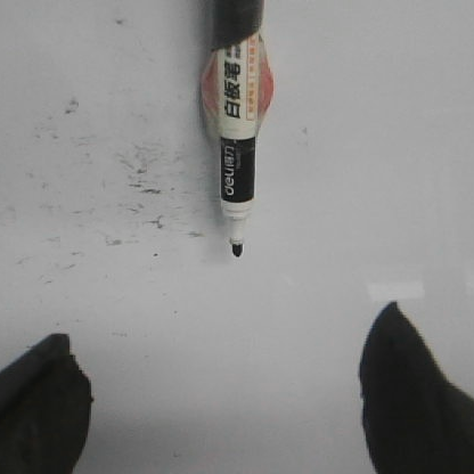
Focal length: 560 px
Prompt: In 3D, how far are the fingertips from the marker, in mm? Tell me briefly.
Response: About 135mm from the marker.

